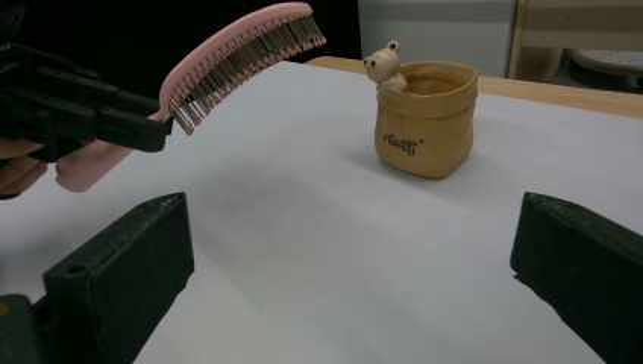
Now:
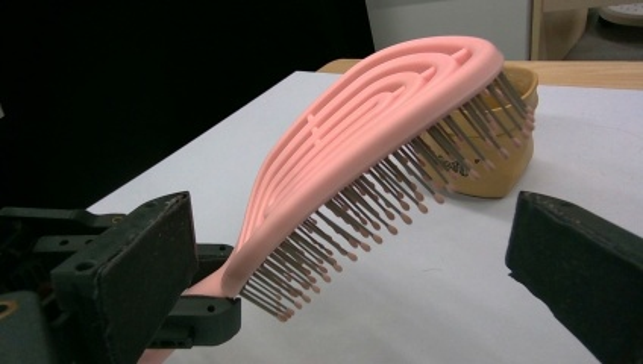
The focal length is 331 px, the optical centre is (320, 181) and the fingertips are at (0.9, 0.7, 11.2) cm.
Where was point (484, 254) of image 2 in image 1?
[425, 223]
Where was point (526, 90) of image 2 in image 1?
[464, 84]
